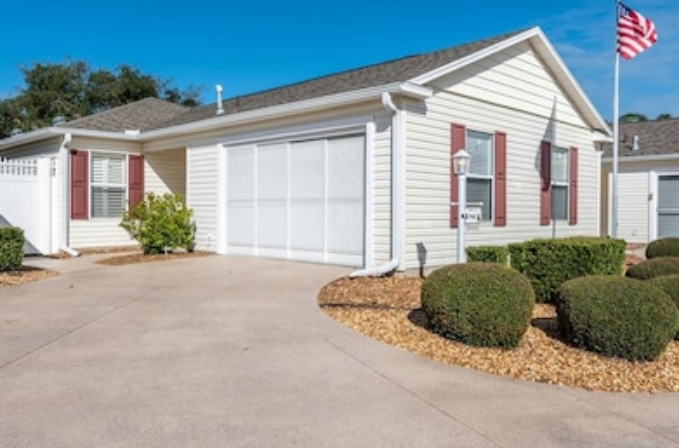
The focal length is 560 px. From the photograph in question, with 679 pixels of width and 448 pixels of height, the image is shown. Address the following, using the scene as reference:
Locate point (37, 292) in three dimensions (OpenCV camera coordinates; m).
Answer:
(-4.12, 0.93, 7.47)

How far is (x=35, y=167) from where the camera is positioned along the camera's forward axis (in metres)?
12.4

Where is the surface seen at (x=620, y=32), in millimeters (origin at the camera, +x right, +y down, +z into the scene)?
(5834, -3999, 12000)

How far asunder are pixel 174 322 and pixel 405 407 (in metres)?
3.06

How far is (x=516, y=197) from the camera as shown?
1128 centimetres

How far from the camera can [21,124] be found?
31907 millimetres

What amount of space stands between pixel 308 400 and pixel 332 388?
317 millimetres

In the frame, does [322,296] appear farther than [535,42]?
No

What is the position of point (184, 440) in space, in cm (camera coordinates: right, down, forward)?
(-91, 126, 326)

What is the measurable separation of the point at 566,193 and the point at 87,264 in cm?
1026

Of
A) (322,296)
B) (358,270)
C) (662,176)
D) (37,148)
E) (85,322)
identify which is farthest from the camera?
(662,176)

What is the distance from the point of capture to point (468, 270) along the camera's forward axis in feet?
18.3

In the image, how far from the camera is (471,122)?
10225mm

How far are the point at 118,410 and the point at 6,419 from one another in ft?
2.21

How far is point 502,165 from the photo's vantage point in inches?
426

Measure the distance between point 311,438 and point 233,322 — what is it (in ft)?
9.43

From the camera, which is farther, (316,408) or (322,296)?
(322,296)

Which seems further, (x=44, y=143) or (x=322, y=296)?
(x=44, y=143)

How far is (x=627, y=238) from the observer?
59.4ft

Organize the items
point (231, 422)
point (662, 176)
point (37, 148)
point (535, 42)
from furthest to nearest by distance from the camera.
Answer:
point (662, 176) → point (37, 148) → point (535, 42) → point (231, 422)

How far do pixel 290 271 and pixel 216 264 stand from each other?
5.61 ft

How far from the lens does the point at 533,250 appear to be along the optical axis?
758cm

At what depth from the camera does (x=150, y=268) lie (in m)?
9.79
